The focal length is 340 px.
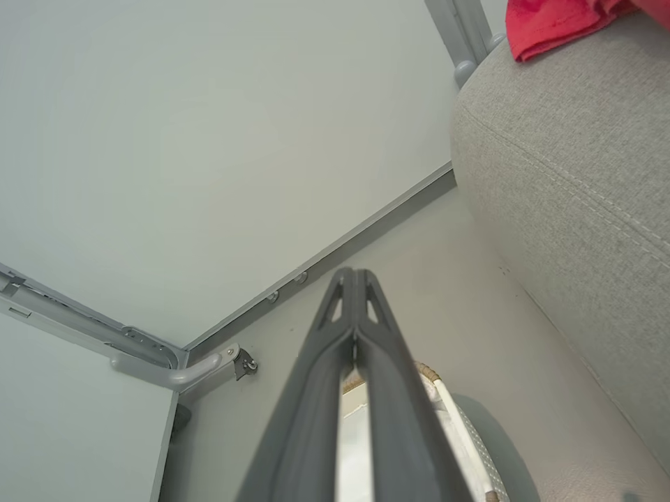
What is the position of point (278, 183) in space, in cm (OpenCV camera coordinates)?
(-11.8, -14.1, 73.1)

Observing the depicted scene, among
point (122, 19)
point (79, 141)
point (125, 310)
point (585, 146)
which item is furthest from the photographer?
point (125, 310)

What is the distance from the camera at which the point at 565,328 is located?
11.79 inches

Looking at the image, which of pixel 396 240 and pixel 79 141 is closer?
pixel 79 141

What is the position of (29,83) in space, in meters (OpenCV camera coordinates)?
(-0.496, -0.273, 0.558)

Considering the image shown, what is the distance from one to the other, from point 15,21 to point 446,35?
0.68 metres

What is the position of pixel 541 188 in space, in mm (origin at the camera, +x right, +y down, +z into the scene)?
(153, -46, 250)

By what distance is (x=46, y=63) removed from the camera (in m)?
0.55

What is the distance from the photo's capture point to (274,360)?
0.85 metres

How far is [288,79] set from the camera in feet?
2.03

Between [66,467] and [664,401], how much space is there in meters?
0.88

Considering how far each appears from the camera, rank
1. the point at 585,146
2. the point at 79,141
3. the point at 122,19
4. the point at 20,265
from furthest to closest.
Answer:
the point at 20,265, the point at 79,141, the point at 122,19, the point at 585,146

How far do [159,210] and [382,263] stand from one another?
1.656 feet

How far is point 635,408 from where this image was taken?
0.22 m

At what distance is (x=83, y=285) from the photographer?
0.82 m

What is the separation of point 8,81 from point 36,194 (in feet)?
0.70

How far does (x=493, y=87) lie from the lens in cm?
33.0

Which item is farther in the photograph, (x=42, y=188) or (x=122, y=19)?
(x=42, y=188)

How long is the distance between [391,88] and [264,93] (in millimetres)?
230

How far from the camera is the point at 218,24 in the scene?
56.2 cm

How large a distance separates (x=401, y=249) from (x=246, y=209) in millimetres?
363

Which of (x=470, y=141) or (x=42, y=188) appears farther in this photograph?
(x=42, y=188)

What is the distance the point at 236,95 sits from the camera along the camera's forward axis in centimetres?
62.5
